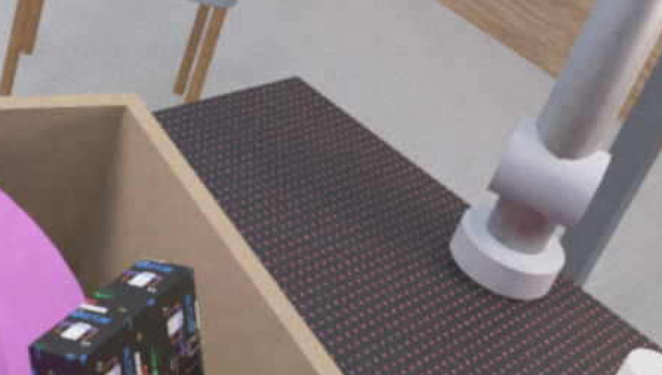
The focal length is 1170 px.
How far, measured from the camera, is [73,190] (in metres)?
0.71

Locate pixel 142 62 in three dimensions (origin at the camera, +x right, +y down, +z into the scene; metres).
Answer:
(-0.474, -0.314, 2.931)

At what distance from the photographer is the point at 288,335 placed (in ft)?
1.88

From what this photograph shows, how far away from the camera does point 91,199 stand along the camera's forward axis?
725 millimetres

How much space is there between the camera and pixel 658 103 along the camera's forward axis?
2.20 metres

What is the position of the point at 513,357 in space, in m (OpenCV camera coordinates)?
(0.138, 0.129, 0.911)

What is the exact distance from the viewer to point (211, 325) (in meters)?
0.63

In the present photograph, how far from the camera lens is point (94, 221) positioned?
0.74 meters

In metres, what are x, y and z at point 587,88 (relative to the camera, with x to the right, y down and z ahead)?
(0.194, -0.076, 0.903)

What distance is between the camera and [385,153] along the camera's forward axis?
110.4cm

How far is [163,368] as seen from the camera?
1.772 ft

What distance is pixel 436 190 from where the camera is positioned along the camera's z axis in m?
1.08
